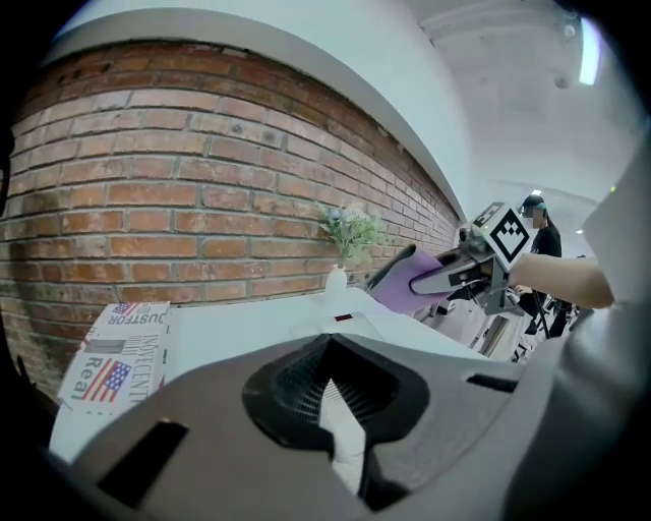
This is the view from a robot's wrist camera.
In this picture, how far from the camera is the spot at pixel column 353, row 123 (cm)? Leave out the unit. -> 45.0
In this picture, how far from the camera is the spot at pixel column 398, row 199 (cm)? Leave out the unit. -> 72.4
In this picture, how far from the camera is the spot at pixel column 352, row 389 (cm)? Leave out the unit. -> 7.4
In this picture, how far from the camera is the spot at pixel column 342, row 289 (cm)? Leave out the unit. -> 45.2
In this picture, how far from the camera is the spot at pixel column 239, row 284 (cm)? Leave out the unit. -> 38.4
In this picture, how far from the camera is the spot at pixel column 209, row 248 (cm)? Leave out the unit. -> 31.7
